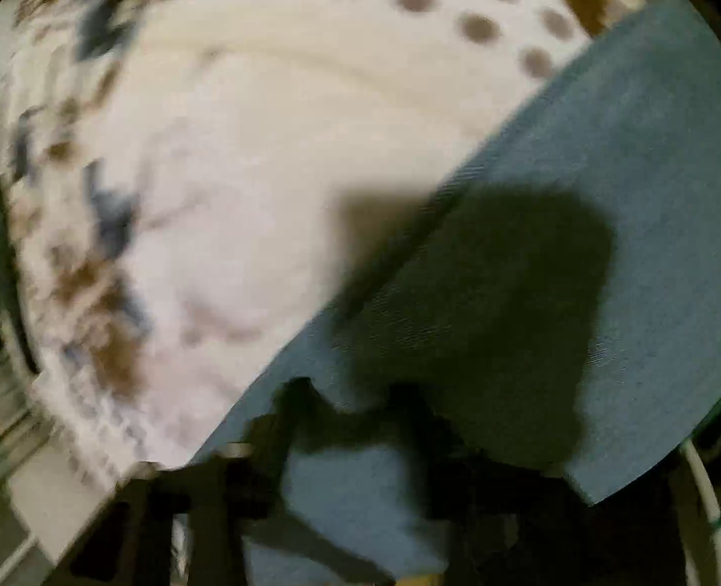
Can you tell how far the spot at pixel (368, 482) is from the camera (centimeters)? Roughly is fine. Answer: 11 cm
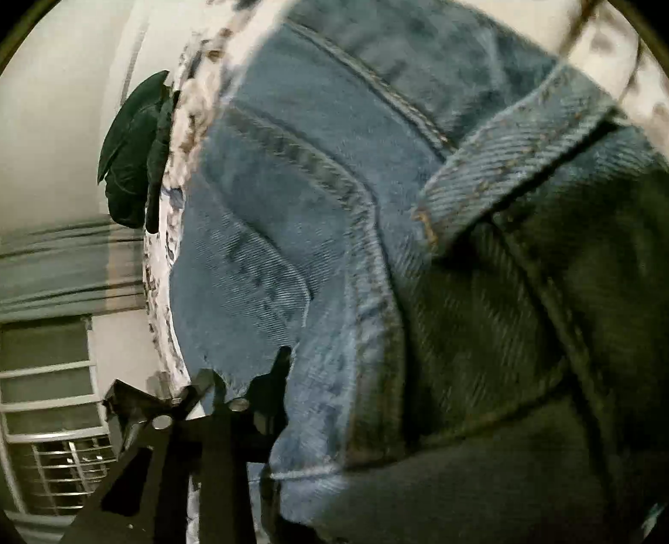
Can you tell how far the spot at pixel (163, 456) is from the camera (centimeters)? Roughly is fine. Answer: 5 cm
